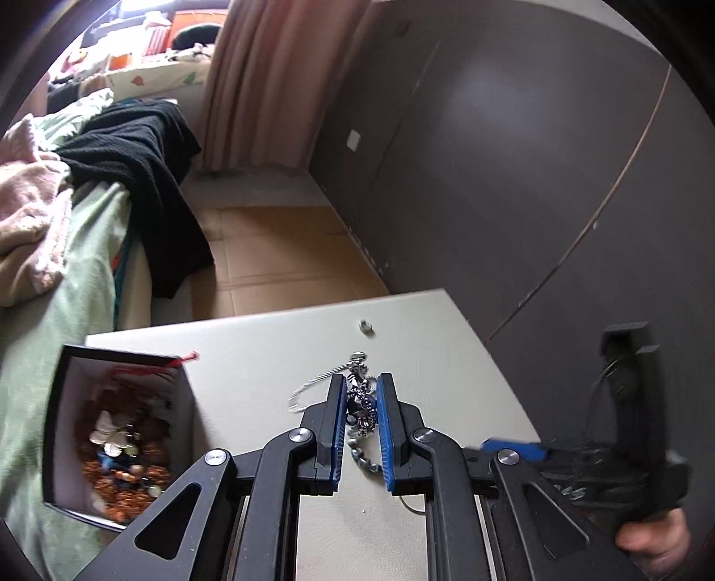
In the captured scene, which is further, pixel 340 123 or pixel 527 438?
pixel 340 123

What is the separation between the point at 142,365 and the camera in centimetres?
13.6

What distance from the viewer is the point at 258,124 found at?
3.596 ft

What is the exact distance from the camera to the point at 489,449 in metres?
0.193

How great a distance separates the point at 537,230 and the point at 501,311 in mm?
231

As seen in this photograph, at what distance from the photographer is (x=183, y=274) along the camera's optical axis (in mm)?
711

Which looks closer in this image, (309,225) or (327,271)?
(327,271)

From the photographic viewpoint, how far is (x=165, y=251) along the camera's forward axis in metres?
0.568

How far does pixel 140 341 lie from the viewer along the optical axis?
7.39 inches

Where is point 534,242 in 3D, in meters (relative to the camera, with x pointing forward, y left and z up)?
(0.542, -0.413, 0.160)

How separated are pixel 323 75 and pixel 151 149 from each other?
1010 millimetres

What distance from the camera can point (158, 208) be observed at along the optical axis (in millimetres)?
453

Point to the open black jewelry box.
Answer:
(115,433)

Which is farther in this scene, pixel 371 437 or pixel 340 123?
pixel 340 123

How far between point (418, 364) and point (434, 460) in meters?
0.219

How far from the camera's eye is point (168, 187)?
1.601 feet

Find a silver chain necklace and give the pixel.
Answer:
(361, 405)

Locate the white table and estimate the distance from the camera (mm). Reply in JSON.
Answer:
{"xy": [268, 352], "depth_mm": 234}

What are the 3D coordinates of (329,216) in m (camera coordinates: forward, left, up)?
(1.265, 0.144, 0.454)

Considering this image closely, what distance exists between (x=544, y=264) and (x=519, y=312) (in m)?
0.139
